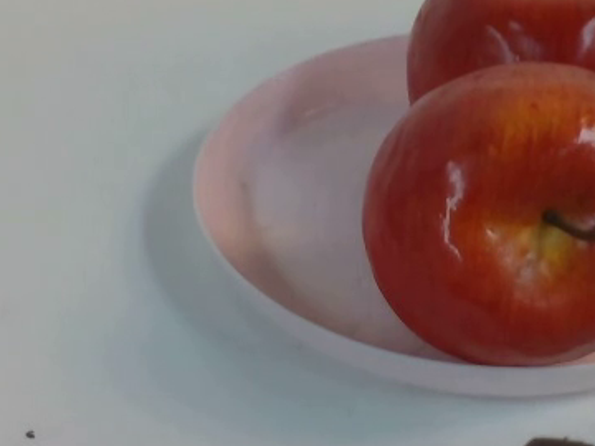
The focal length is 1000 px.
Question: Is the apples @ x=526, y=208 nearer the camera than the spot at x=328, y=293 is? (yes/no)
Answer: yes

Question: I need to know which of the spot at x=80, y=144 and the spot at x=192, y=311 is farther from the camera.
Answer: the spot at x=80, y=144

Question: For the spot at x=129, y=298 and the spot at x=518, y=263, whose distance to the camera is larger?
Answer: the spot at x=129, y=298

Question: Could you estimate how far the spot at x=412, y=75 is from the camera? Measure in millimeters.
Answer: about 342 millimeters

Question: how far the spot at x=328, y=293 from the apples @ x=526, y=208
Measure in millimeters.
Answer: about 83 millimeters

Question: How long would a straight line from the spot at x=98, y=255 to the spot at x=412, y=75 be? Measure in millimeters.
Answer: about 120 millimeters

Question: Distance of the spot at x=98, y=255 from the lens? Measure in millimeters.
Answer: about 334 millimeters

